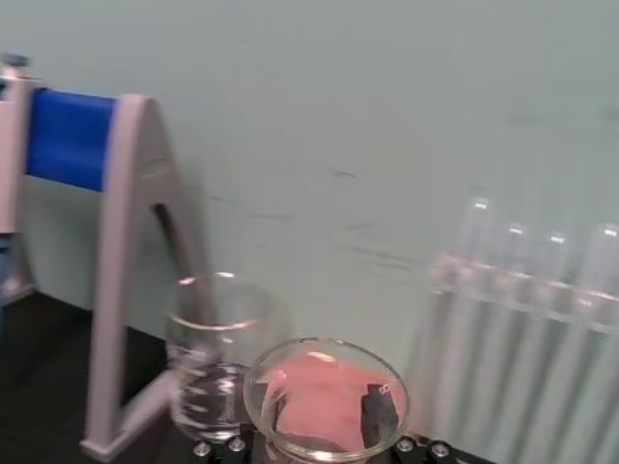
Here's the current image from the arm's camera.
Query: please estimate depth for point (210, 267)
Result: Approx. 0.492 m.
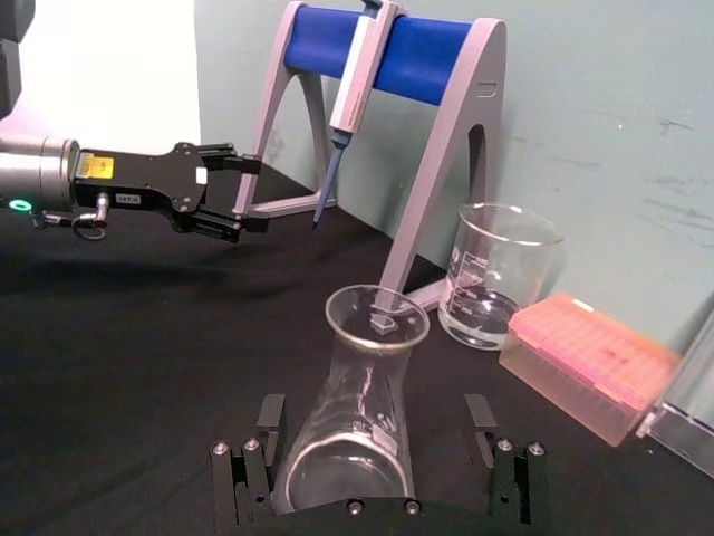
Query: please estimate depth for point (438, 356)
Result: Approx. 0.401 m.
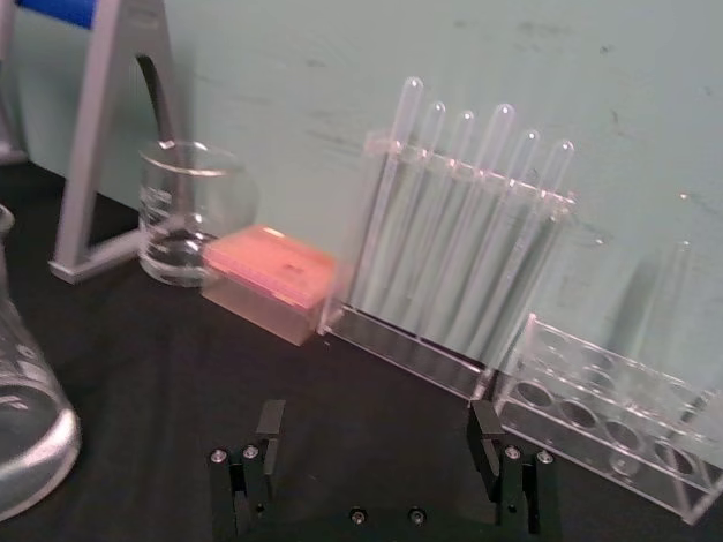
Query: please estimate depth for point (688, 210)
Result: Approx. 0.334 m.
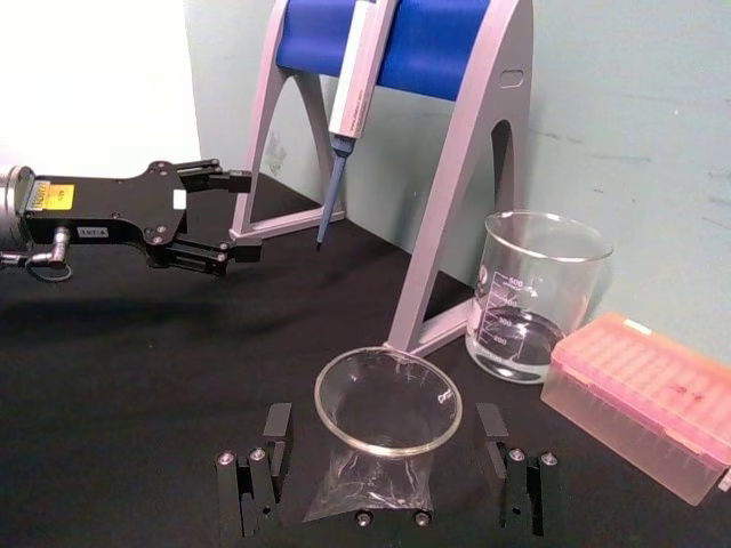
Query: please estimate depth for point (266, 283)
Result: Approx. 0.473 m.
